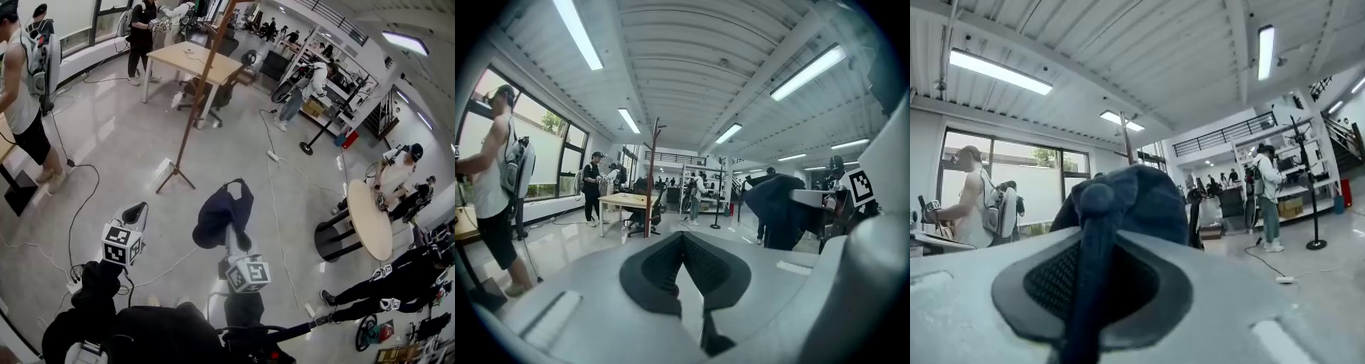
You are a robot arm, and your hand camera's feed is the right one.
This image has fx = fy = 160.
please estimate depth for the surface at 968,140
Approximately 184 cm.
please estimate depth for the surface at 1167,153
Approximately 741 cm.
please estimate depth for the surface at 1034,191
Approximately 300 cm.
please estimate depth for the surface at 1170,118
Approximately 384 cm.
please estimate depth for the surface at 1071,58
Approximately 143 cm.
please estimate depth for the surface at 1044,227
Approximately 312 cm.
What's the depth of the surface at 1205,43 in this frame?
Approximately 162 cm.
Length of the straight line joining the surface at 1170,118 and the surface at 1044,227?
Approximately 388 cm.
